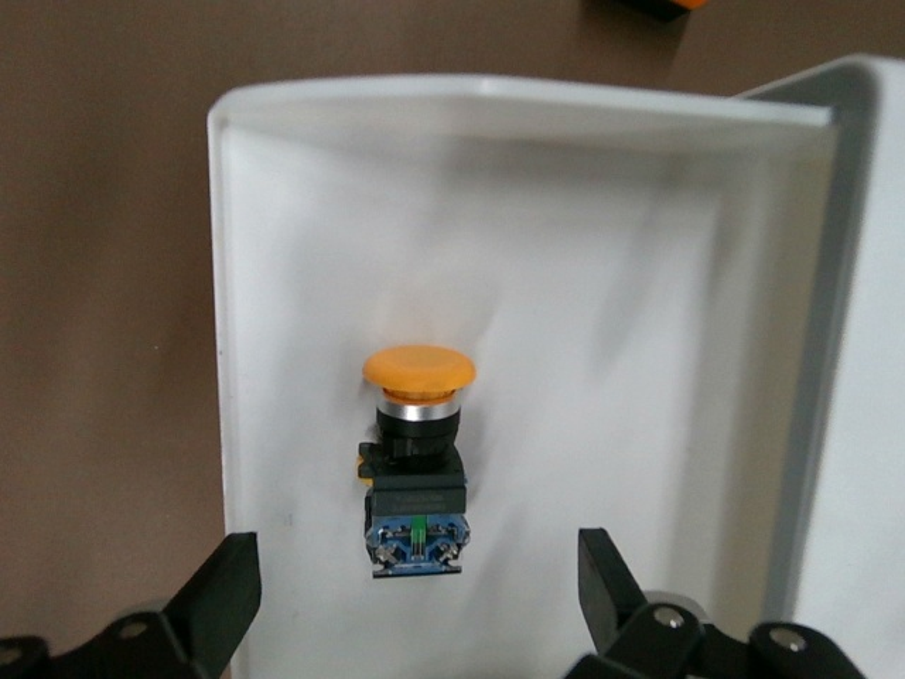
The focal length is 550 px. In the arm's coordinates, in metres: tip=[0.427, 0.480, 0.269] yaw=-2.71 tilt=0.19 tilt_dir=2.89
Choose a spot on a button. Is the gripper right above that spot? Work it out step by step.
Button: at (417, 453)
Spot straight below the gripper: (413, 503)
Offset right in the image ≈ 0.002 m
Offset up in the image ≈ 0.017 m
Image right, in the arm's axes = (cos(yaw), sin(yaw)) = (cos(-2.71), sin(-2.71)) = (-0.908, -0.418)
Image up, in the arm's axes = (-sin(yaw), cos(yaw)) = (0.418, -0.908)
Move = offset right · image right + offset up · image up = 0.002 · (-0.908, -0.418) + 0.017 · (0.418, -0.908) = (0.005, -0.016) m
Goal = tip + move = (0.427, 0.480) + (0.005, -0.016) = (0.432, 0.464) m
Distance to move = √(0.005² + (-0.016)²) = 0.017 m
Lined up (within 0.02 m)? 0.017 < 0.02, so yes
